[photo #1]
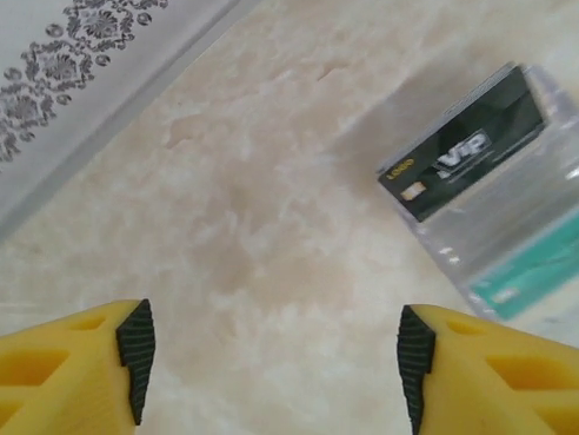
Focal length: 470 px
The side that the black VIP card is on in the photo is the right.
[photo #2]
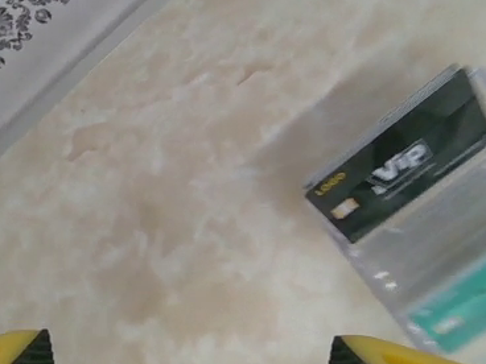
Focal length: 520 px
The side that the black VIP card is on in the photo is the right.
